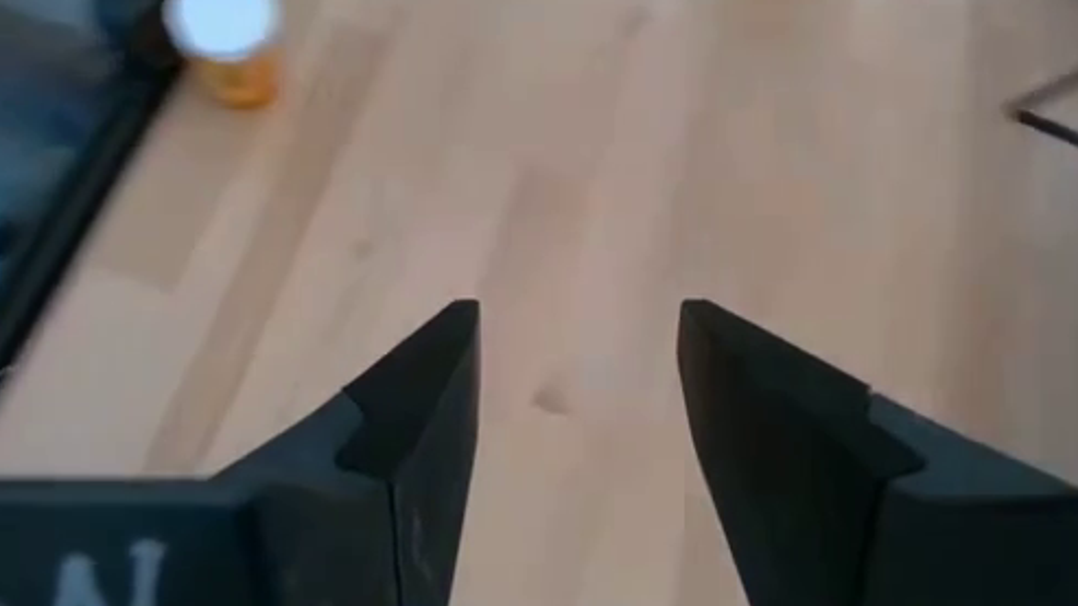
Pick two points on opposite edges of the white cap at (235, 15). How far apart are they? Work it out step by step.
True size ~ 5.2 cm
Endpoints: (165, 15), (280, 15)
Size in the image = 280 - 165 = 115 px
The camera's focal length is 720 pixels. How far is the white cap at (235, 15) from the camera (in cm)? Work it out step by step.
Depth = focal length * true size / size in the image = 720 * 5.2 / 115 = 32.6 cm
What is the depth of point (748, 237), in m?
0.428
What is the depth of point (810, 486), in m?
0.070
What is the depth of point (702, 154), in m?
0.441
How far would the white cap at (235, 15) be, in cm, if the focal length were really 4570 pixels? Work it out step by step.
Depth = focal length * true size / size in the image = 4570 * 5.2 / 115 = 206.6 cm
